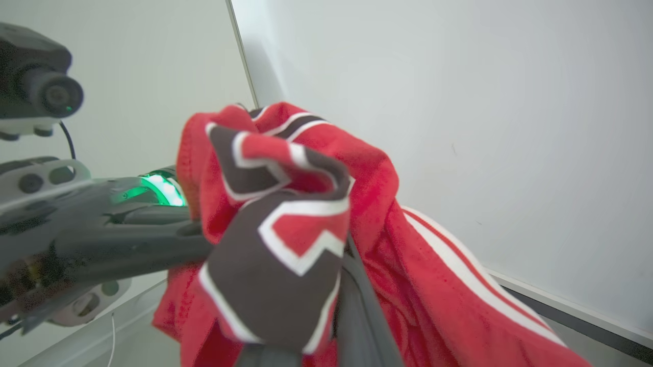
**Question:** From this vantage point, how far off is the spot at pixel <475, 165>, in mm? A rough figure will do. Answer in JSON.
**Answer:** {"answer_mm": 539}

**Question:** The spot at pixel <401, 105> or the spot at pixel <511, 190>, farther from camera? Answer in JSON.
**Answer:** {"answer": "spot at pixel <401, 105>"}

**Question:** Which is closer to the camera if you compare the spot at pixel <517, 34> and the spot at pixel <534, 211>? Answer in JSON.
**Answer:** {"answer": "spot at pixel <517, 34>"}

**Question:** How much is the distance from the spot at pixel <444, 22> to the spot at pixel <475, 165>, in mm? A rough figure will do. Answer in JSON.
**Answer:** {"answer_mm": 294}

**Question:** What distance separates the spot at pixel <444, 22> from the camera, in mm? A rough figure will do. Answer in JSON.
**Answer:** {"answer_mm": 461}

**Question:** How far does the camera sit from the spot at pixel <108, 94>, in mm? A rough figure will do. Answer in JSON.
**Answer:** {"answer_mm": 463}

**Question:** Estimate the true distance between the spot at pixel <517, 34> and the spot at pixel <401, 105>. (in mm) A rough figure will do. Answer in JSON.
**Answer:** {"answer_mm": 263}

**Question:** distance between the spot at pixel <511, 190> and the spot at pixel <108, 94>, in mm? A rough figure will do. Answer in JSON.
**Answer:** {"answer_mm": 824}

